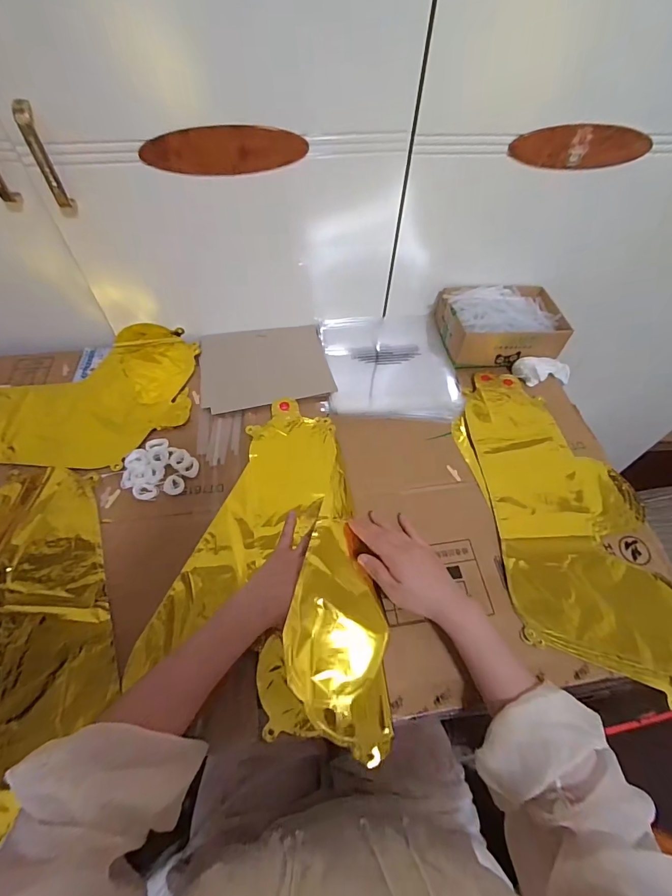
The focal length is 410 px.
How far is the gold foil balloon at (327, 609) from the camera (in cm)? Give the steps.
Edge pixels: (274, 404), (274, 740)
True span: about 40.7 cm
Span in the image = 740 - 404 = 336 px
Distance = focal length * true span / span in the image = 410 * 40.7 / 336 = 49.7 cm
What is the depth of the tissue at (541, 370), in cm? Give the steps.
Edge pixels: (511, 372), (570, 372)
True span: about 9.6 cm
Span in the image = 570 - 511 = 59 px
Distance = focal length * true span / span in the image = 410 * 9.6 / 59 = 66.7 cm
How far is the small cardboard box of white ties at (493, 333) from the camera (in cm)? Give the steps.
Edge pixels: (435, 327), (571, 327)
True span: about 22.4 cm
Span in the image = 571 - 435 = 136 px
Distance = focal length * true span / span in the image = 410 * 22.4 / 136 = 67.5 cm
